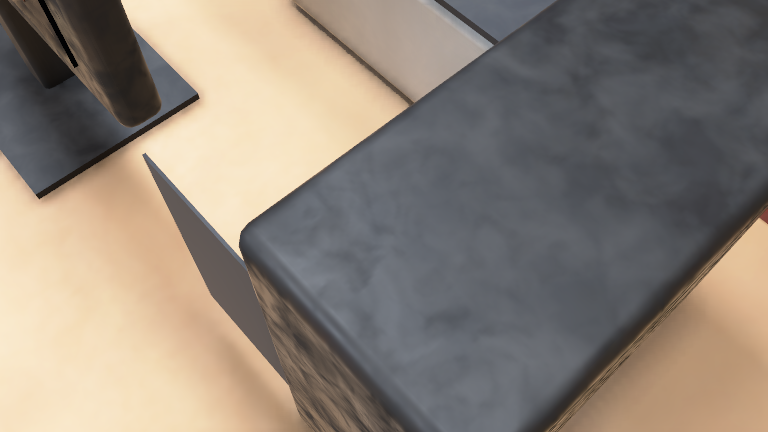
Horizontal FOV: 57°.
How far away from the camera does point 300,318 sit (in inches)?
17.04

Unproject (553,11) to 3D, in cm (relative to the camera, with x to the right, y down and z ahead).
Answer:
(13.1, -15.8, 54.8)

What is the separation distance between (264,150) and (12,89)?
0.386m

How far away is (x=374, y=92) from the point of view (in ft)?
3.440

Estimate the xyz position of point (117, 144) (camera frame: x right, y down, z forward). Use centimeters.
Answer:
(-37.0, -9.9, 98.4)

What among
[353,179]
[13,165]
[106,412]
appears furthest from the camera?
[13,165]

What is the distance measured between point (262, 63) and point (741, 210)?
2.553 ft

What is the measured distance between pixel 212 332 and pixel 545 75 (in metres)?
0.530

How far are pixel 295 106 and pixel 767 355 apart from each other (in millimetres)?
698

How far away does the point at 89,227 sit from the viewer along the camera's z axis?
3.046ft

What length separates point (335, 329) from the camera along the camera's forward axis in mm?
415

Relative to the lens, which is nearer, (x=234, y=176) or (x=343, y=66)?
(x=234, y=176)

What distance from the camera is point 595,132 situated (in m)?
0.488

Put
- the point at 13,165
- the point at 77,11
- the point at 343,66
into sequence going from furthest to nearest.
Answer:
the point at 343,66, the point at 13,165, the point at 77,11

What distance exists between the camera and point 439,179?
0.467m

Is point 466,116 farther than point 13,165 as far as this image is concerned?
No

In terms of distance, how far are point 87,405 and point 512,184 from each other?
23.43 inches

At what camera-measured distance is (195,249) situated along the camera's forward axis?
0.659 metres

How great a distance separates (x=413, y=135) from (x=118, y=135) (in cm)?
64.1

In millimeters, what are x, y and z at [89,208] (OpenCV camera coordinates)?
(-392, -10, 943)

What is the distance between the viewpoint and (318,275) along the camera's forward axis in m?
0.431

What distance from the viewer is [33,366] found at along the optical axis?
32.78 inches

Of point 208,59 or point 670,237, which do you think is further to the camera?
point 208,59
